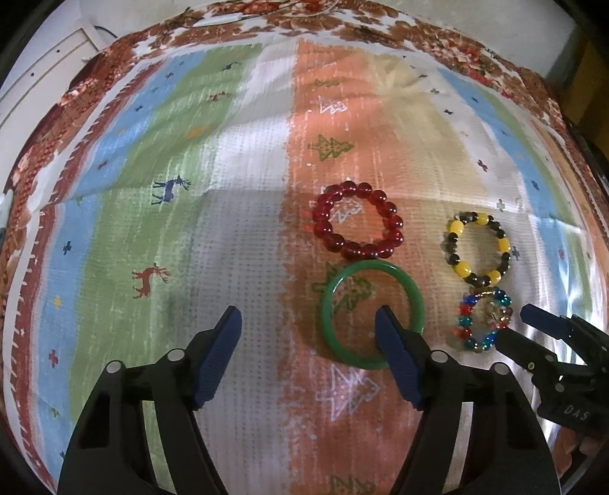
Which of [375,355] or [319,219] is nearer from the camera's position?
[375,355]

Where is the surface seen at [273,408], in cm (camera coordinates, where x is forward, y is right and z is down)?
(11.6, -2.1, 9.3)

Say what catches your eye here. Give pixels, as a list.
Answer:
- green bangle (371,314)

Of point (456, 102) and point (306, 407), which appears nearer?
point (306, 407)

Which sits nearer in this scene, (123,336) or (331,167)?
(123,336)

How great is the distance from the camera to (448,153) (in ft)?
0.70

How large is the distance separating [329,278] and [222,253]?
7.5 centimetres

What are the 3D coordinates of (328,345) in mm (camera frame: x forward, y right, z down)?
(134, 12, 57)

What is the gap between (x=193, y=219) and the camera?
16.2 centimetres

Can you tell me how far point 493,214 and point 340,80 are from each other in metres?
0.26

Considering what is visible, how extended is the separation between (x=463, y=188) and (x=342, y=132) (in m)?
0.14

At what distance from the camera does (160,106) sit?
0.746 ft

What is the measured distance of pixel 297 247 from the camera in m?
0.16

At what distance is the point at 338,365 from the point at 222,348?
7.5 cm

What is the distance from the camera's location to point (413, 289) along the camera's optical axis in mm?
152

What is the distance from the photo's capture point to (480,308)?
151 millimetres

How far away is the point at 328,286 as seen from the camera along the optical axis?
0.15 meters

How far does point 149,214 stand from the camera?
161 millimetres
